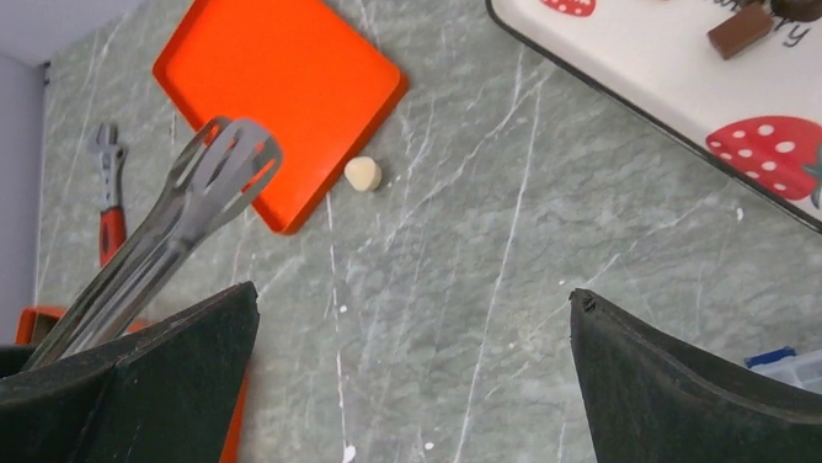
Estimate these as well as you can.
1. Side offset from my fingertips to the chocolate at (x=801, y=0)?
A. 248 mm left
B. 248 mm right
B
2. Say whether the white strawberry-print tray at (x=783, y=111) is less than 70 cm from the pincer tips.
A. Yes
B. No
A
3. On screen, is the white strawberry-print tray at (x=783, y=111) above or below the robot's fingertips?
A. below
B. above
B
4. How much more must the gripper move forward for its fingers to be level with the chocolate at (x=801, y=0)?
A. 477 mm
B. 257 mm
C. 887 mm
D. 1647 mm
B
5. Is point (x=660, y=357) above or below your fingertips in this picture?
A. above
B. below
B
